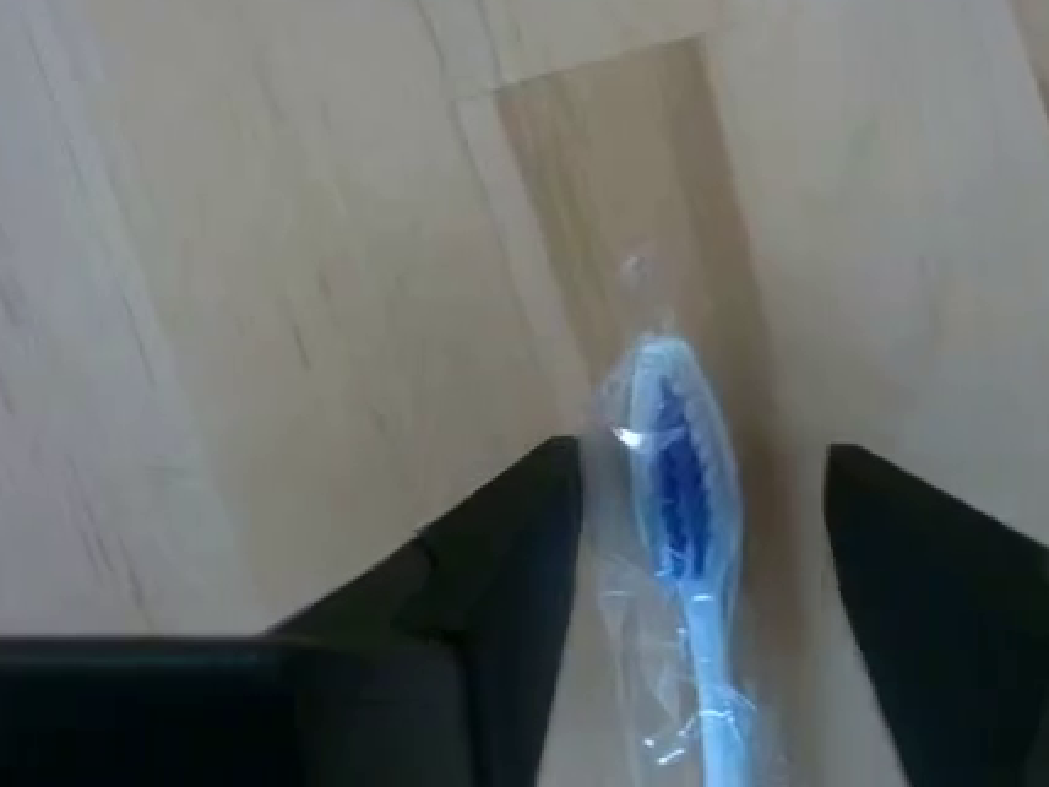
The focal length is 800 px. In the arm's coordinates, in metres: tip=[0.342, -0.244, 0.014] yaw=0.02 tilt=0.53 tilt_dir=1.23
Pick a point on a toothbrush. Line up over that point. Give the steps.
Toothbrush: at (682, 459)
Where the gripper would land: (702, 490)
Offset right in the picture ≈ -0.004 m
Offset up in the picture ≈ 0.004 m
Picture right, in the arm's axes = (cos(yaw), sin(yaw)) = (cos(0.02), sin(0.02)) = (1.000, 0.020)
Picture up, in the arm's axes = (-sin(yaw), cos(yaw)) = (-0.020, 1.000)
Move = offset right × picture right + offset up × picture up = -0.004 × (1.000, 0.020) + 0.004 × (-0.020, 1.000) = (-0.004, 0.004) m
Target = tip + move = (0.342, -0.244) + (-0.004, 0.004) = (0.338, -0.240) m
Length of the move = √((-0.004)² + 0.004²) = 0.006 m
Lined up to begin with (within 0.02 m)? 0.006 < 0.02, so yes
